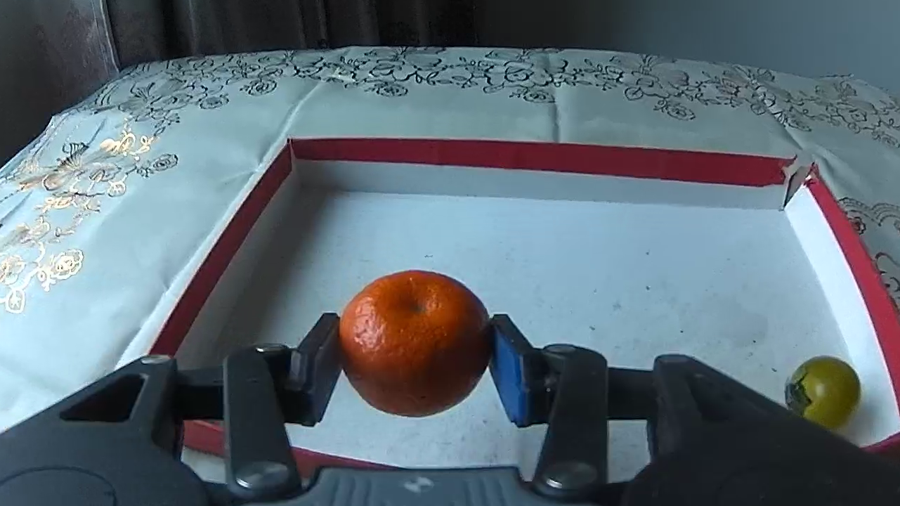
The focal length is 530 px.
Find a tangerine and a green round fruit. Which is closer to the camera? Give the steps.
Tangerine: pixel (414, 336), depth ≈ 12.5 cm
Green round fruit: pixel (824, 388), depth ≈ 14.6 cm
Compare the depths: 12.5 < 14.6
Closer: tangerine
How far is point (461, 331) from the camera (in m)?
0.128
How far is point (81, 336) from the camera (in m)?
0.225
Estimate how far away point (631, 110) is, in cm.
38.5
